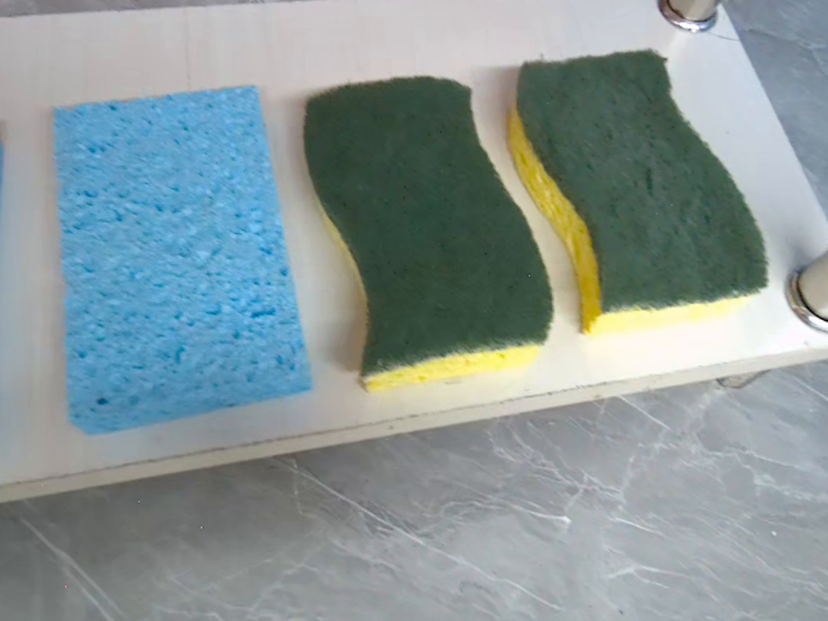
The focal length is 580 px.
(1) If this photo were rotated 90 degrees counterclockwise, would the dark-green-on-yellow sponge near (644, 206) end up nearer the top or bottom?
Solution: Top
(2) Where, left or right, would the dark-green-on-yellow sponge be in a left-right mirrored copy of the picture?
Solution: Left
